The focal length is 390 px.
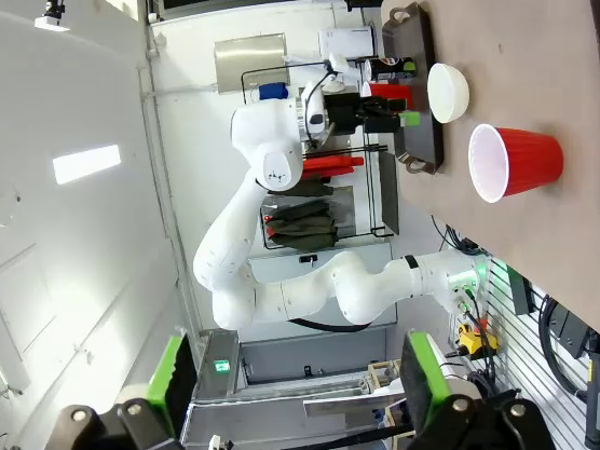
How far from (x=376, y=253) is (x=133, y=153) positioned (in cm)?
268.3

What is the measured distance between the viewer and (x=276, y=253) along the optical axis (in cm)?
421.2

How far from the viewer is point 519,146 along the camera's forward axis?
1.331 ft

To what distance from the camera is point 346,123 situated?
677mm

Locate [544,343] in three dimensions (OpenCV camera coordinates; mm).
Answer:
(508, 242, 672)

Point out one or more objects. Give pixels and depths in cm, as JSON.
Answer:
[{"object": "white bowl", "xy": [448, 93], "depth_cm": 63.7}]

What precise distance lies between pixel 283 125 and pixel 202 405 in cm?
395.1

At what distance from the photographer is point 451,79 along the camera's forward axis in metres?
0.610

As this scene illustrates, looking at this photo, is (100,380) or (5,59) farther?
(100,380)

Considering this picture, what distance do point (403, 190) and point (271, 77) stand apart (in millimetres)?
2669

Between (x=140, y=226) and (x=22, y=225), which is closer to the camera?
(x=22, y=225)

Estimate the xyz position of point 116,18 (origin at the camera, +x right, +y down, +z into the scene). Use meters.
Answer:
(-1.605, -1.833, 2.842)

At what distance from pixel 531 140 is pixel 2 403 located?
6.642 feet

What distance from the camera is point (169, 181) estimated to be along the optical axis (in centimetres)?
378.7

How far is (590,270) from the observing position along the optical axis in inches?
15.38

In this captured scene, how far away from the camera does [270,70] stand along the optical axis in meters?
3.402

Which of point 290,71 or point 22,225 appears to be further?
point 290,71

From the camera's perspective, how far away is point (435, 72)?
2.179ft
